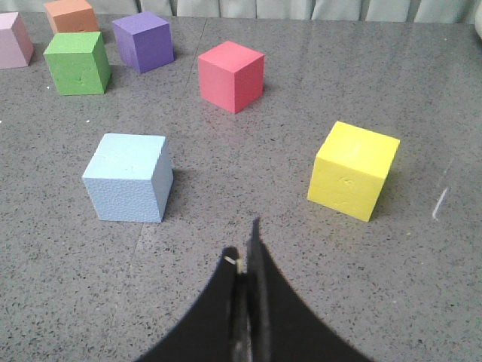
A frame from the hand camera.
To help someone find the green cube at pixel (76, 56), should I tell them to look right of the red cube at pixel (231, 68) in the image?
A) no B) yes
A) no
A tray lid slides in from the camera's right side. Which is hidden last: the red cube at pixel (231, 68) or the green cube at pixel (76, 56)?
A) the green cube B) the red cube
A) the green cube
